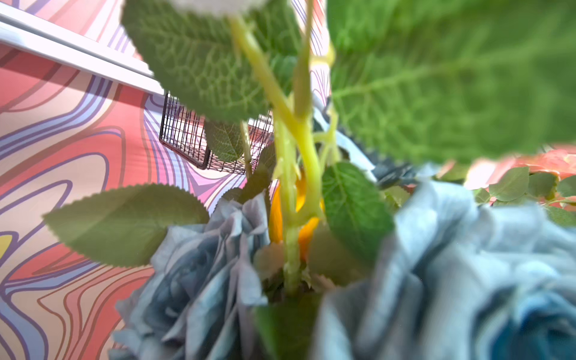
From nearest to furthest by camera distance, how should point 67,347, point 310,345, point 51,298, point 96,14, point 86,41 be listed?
point 310,345, point 86,41, point 96,14, point 51,298, point 67,347

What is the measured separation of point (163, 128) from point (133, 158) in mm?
65

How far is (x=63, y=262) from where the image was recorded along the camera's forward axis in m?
0.272

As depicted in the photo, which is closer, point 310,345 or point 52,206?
point 310,345

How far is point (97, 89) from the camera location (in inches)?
10.23

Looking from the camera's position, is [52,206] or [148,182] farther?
[148,182]

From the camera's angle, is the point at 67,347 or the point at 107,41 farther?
the point at 67,347

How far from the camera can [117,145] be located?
28.7 cm

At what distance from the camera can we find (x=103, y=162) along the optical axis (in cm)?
28.1

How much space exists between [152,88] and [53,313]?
1.044 ft

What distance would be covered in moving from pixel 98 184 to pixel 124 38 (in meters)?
0.189

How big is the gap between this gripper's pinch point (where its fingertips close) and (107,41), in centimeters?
35.3

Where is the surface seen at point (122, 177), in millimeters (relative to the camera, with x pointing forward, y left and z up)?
(300, 249, -1)

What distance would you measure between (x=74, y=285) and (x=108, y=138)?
20.1 centimetres

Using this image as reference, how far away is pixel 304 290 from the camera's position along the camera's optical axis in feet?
0.286

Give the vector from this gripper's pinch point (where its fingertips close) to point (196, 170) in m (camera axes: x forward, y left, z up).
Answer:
(0.286, 0.175, 0.061)

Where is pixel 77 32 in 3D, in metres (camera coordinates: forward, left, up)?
(0.236, 0.249, 0.159)

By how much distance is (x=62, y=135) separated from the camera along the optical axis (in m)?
0.248

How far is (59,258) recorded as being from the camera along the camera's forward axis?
269 mm

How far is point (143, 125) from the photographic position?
30.4cm

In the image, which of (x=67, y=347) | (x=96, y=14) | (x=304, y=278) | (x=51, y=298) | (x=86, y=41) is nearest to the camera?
(x=304, y=278)

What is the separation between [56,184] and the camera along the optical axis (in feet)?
0.831

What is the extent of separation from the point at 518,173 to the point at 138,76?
0.515m

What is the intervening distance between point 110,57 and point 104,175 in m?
0.148

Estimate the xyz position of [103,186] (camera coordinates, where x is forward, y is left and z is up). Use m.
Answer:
(0.287, 0.266, -0.013)

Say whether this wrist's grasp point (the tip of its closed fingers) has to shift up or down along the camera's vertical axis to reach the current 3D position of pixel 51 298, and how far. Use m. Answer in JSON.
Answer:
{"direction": "down", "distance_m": 0.103}

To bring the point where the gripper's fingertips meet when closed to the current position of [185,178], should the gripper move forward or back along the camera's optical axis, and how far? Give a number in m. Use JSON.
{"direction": "forward", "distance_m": 0.273}
